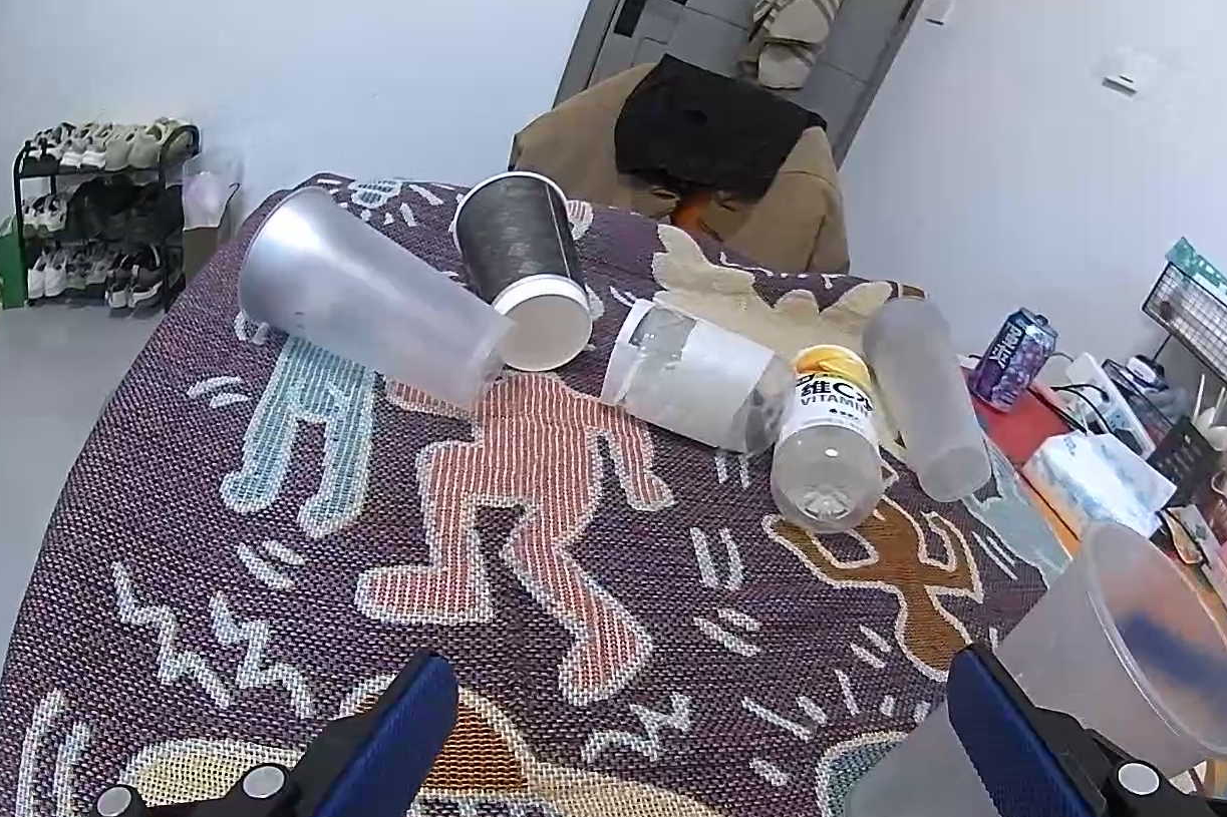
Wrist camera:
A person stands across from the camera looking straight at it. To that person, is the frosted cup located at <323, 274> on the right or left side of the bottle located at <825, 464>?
right

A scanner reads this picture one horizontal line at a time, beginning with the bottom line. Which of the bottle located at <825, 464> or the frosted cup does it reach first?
the bottle

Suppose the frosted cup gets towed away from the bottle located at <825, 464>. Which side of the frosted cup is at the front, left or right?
left

